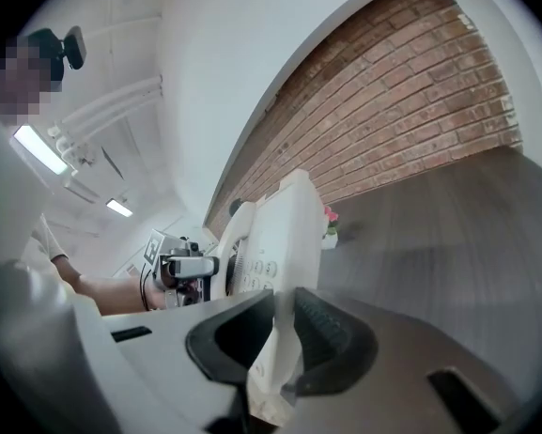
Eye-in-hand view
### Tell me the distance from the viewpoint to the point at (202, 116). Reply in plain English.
The point at (202, 116) appears at a camera distance of 932 mm.

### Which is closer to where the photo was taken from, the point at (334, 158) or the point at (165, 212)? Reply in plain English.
Out of the point at (334, 158) and the point at (165, 212), closest to the camera is the point at (334, 158).

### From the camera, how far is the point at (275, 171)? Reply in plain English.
The depth at the point at (275, 171) is 994 mm.

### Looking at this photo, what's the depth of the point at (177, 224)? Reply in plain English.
The point at (177, 224) appears at a camera distance of 4064 mm.

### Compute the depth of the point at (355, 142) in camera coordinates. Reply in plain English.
The point at (355, 142) sits 532 mm from the camera.

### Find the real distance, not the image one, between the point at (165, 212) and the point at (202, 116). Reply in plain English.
The actual distance between the point at (165, 212) and the point at (202, 116) is close to 4134 mm.

